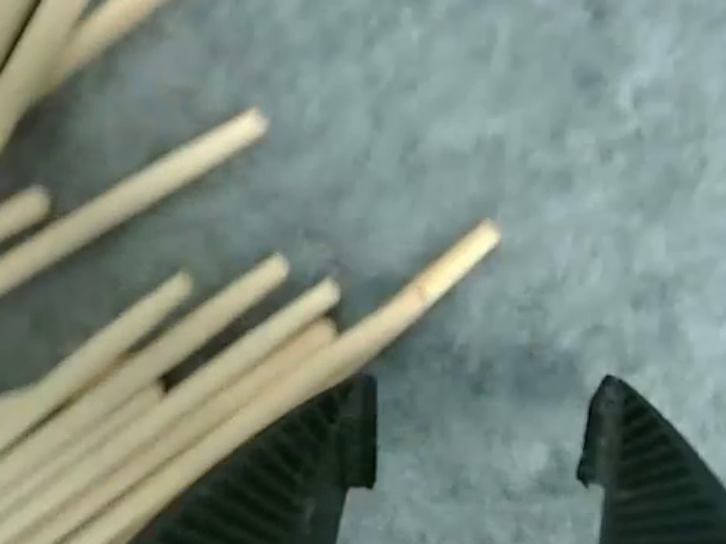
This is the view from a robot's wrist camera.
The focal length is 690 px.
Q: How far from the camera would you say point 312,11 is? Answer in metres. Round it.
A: It's about 0.12 m away.
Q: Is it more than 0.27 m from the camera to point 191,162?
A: No
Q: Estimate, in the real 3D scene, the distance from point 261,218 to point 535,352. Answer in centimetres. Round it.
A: Roughly 6 cm in a straight line.
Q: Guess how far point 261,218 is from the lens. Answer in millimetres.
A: I'd say 133 mm.
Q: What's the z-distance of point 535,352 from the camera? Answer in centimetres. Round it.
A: That's 13 cm.
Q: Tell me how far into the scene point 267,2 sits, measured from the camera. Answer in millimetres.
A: Roughly 122 mm.
